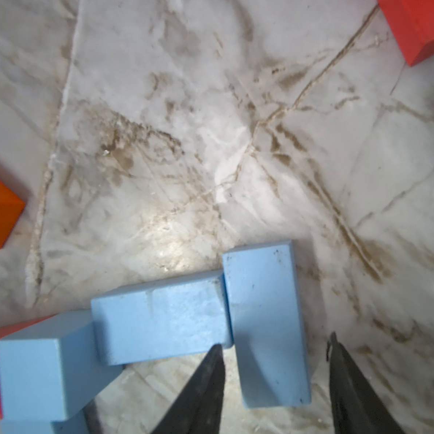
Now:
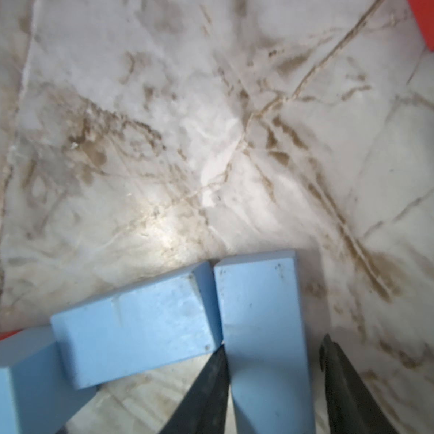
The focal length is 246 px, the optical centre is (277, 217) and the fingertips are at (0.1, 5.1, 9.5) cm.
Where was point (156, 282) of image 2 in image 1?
[186, 282]
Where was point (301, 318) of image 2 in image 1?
[297, 296]
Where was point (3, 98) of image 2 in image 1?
[46, 113]
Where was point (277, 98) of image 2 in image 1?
[279, 108]
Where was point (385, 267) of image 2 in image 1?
[376, 253]
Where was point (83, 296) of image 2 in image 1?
[113, 285]
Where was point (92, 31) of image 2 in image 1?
[122, 56]
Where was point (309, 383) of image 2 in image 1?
[304, 354]
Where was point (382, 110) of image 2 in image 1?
[369, 116]
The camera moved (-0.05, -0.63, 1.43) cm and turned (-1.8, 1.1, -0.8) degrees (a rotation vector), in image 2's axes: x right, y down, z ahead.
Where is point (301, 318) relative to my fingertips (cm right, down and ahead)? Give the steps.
Same point in image 1: (297, 296)
Lens distortion: small
With the camera's turn undone = (297, 296) rotated by (1.8, -1.1, 0.8) degrees = (291, 288)
Disparity in y = 288 − 318 = -30 px
Pixels from centre = 288 − 217 = 71 px
Depth = (focal length × move down − pixels from centre × move ahead) ÷ disparity = (246 × (-0.63) − 71 × 1.43) ÷ (-30) = (-154.98 − 101.53) ÷ (-30) = -256.51 ÷ (-30) = 8.6 cm
Right of the camera ≈ 0.8 cm
Down from the camera ≈ 3.3 cm
From the fingertips = (right, down, depth) − fingertips = (0.8, 3.3, 8.6) − (0.1, 5.1, 9.5) = (0.7, -1.8, -0.9) cm
Would closing now pinch that exact spot? no
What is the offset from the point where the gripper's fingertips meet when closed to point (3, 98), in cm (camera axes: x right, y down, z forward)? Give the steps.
Same point in image 1: (46, 113)
Lens distortion: small
With the camera's turn undone = (46, 113) rotated by (1.8, -1.1, 0.8) degrees = (35, 98)
Disparity in x = 35 − 3 = 32 px
Pixels from centre = 35 − 277 = -242 px
Depth = (focal length × move right − pixels from centre × move ahead) ÷ disparity = (246 × (-0.05) − (-242) × 1.43) ÷ 32 = (-12.3 − (-346.06)) ÷ 32 = 333.76 ÷ 32 = 10.4 cm
Right of the camera ≈ -11.6 cm
Down from the camera ≈ -4.7 cm
From the fingertips = (right, down, depth) − fingertips = (-11.6, -4.7, 10.4) − (0.1, 5.1, 9.5) = (-11.7, -9.8, 0.9) cm
Would closing now pinch that exact spot? no
